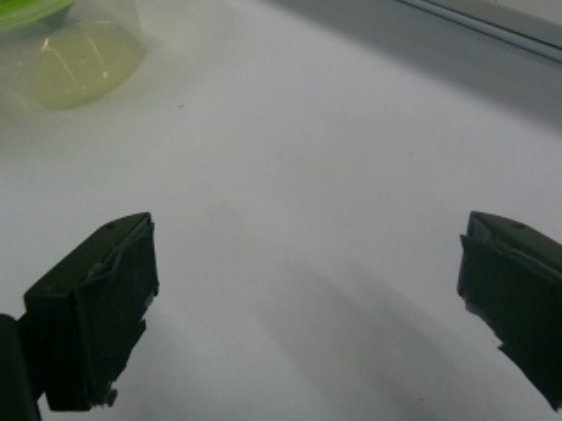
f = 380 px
The surface at (127, 49) is it farther from camera than the surface at (371, 334)? (yes/no)
Answer: yes
Does the surface at (253, 211) appear deeper in the image than the surface at (378, 64)? (yes/no)
Answer: no
Of the surface at (241, 237) and the surface at (11, 92), which sits deeper in the scene?
Answer: Farther: the surface at (11, 92)
I want to know how far the surface at (418, 120) is from the camera.
Answer: The camera is 17.3 cm from the surface at (418, 120).
